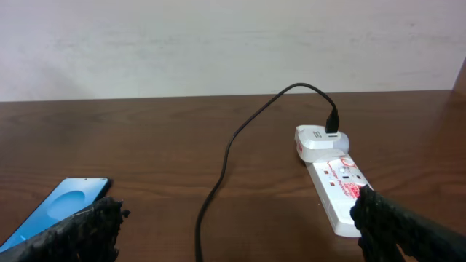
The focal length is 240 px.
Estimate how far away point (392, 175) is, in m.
0.341
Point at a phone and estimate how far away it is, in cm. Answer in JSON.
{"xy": [75, 193], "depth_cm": 32.3}
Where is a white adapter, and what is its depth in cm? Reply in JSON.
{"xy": [322, 148], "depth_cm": 32.5}
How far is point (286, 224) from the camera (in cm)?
28.0
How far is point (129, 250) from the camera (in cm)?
25.9
